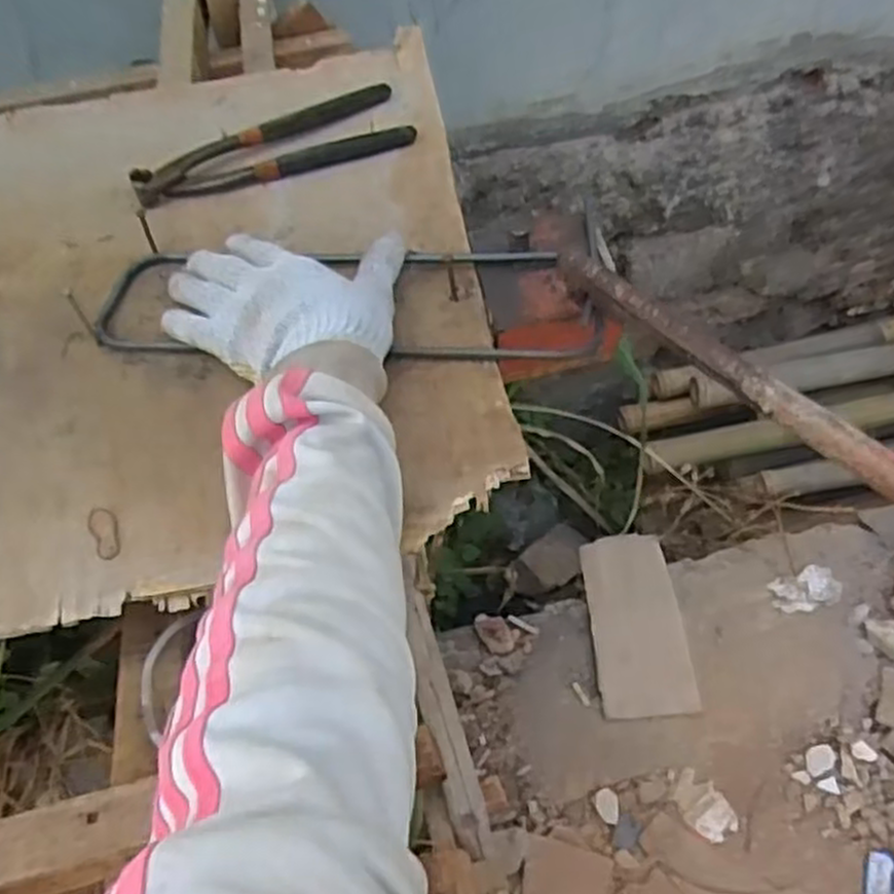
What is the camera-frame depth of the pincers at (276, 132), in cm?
67.0
